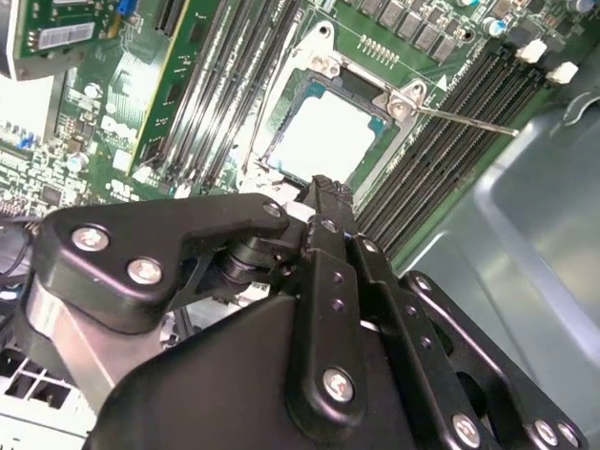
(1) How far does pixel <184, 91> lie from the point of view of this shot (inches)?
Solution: Roughly 7.6 inches from the viewpoint.
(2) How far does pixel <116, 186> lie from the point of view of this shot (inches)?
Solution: Roughly 9.0 inches from the viewpoint.
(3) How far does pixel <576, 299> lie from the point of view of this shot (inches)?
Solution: Roughly 5.7 inches from the viewpoint.
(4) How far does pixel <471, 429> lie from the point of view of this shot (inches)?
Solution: Roughly 2.6 inches from the viewpoint.
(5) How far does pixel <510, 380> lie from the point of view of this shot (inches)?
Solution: Roughly 3.6 inches from the viewpoint.
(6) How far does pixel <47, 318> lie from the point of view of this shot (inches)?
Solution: Roughly 2.7 inches from the viewpoint.
